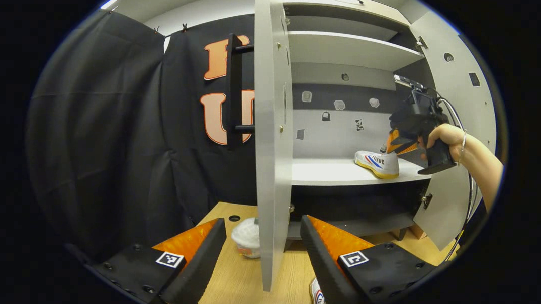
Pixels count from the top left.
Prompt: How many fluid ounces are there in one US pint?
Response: There are 16 US fluid ounces in one US pint.

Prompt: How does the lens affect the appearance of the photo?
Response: The wide-angle lens curves the scene and leaves dark, rounded corners around the image.

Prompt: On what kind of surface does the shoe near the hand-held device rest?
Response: A white shelf

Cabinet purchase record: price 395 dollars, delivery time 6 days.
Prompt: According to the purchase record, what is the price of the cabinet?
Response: The price of the cabinet is 395 dollars.

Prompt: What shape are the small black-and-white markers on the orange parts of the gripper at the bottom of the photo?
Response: Roughly square

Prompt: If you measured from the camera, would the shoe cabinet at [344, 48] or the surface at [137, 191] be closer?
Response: shoe cabinet at [344, 48]

